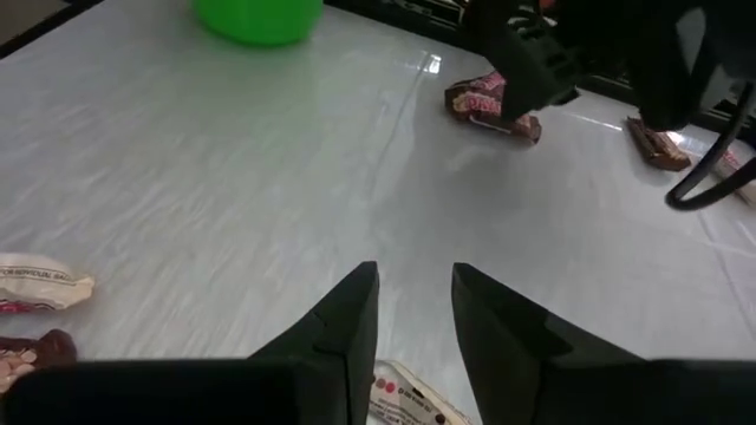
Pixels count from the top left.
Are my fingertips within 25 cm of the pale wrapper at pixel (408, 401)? yes
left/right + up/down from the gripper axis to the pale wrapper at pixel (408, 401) 0.3 cm to the right; 9.2 cm down
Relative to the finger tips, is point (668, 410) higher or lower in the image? lower
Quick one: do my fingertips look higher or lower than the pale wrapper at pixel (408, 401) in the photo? higher
